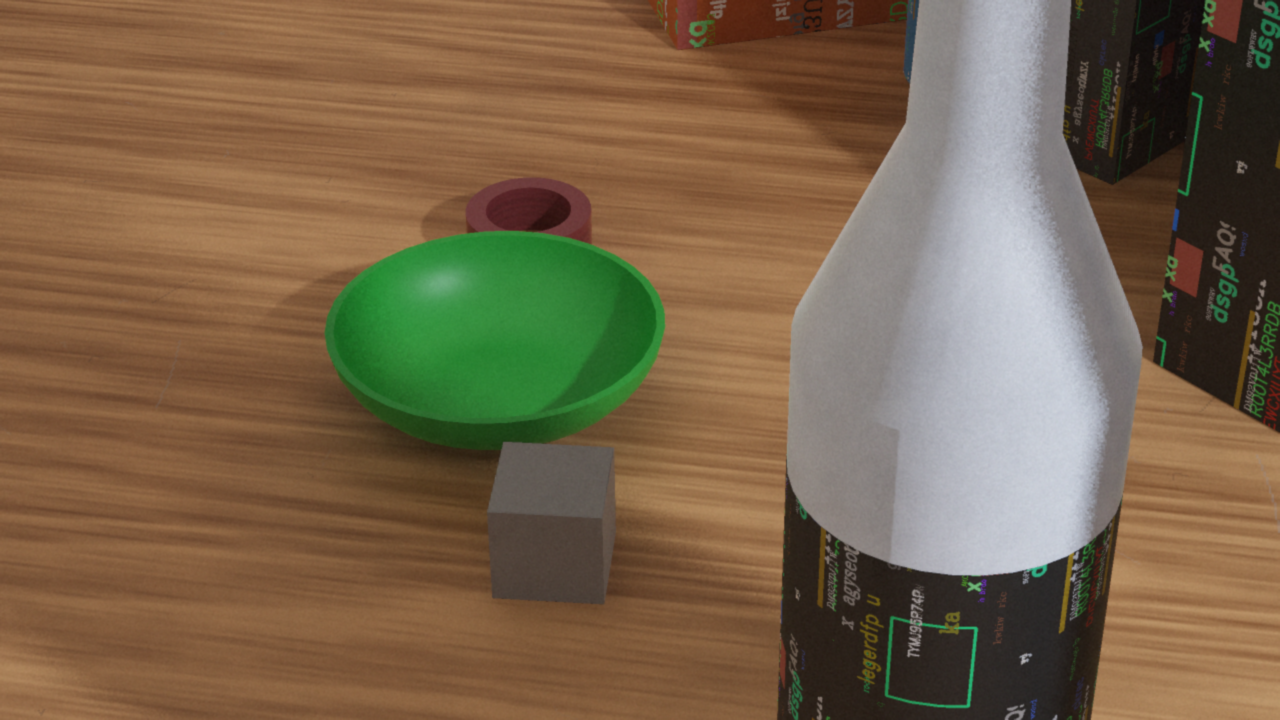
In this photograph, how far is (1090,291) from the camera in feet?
1.575

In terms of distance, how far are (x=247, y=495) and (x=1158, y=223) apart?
1.202 feet

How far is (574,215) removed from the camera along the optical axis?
2.841ft

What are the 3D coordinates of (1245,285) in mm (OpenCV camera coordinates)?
(200, -25, 770)

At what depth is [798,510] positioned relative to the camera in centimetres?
52.0

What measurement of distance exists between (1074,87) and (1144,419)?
0.173 m

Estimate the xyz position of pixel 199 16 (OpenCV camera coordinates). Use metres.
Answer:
(-0.197, -0.154, 1.042)

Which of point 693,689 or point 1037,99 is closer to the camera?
point 1037,99

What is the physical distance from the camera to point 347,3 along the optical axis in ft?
3.451

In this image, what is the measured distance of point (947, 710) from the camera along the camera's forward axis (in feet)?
1.707

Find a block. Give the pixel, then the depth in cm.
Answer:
(552,523), 69.9 cm

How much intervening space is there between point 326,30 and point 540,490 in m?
0.389

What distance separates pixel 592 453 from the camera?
0.722m

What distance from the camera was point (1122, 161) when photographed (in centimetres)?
91.3

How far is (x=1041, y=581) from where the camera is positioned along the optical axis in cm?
50.2

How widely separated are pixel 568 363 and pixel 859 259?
0.338m

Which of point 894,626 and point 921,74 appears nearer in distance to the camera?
point 921,74
